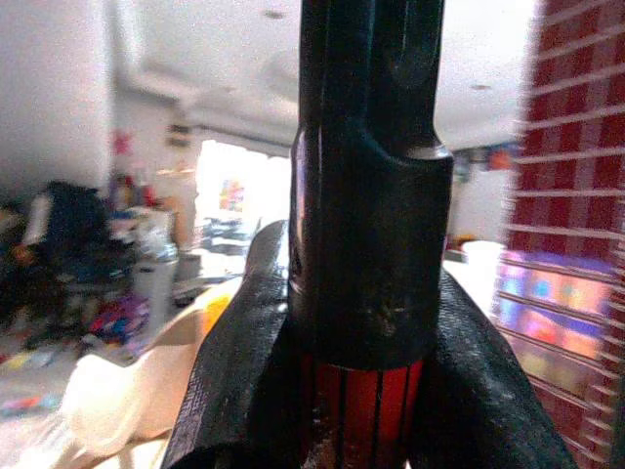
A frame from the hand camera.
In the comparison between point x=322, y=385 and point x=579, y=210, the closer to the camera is point x=322, y=385.
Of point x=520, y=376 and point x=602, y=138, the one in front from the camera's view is point x=520, y=376.
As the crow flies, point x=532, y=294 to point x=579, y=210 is 12 cm.
